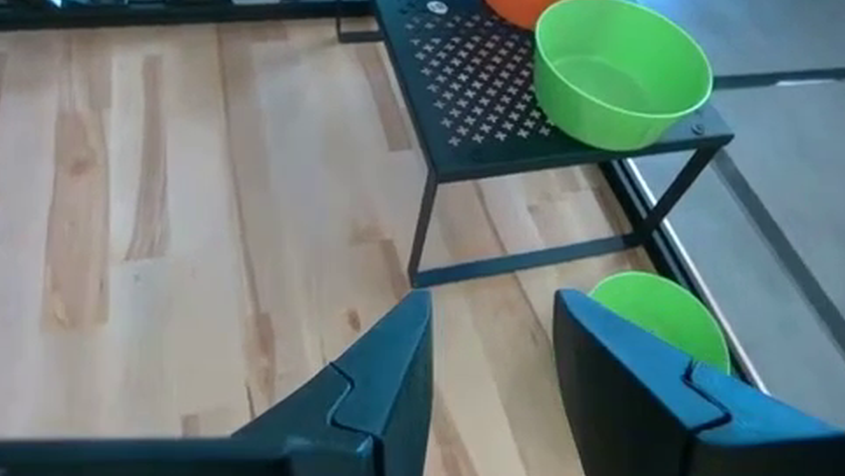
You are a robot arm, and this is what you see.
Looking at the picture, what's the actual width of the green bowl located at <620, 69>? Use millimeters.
116 mm

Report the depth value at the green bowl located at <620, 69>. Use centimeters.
42 cm

